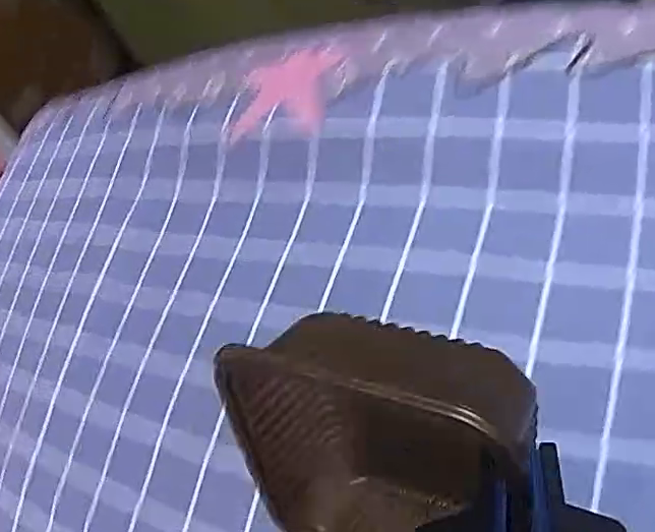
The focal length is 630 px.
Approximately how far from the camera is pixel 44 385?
10.54 inches

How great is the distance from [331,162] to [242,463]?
0.373 ft

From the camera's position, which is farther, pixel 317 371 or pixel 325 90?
pixel 325 90

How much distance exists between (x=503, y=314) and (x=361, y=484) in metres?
0.069

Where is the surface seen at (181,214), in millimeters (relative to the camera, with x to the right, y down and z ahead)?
(-65, -23, 273)

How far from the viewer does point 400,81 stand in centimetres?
23.2

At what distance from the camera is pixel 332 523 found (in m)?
0.139

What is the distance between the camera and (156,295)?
25.8cm

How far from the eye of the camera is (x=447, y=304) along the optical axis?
0.188m

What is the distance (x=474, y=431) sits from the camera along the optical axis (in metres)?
0.100

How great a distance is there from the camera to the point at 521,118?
0.660 feet

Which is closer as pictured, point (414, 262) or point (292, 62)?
point (414, 262)

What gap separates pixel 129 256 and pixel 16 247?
0.110 metres

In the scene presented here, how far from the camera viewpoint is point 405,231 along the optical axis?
0.688ft

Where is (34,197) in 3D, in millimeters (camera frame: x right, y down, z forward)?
(-180, -42, 348)

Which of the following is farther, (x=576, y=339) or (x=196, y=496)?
(x=196, y=496)

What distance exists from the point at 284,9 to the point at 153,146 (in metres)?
1.315

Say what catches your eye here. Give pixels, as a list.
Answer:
- brown ribbed plastic tray (359, 429)
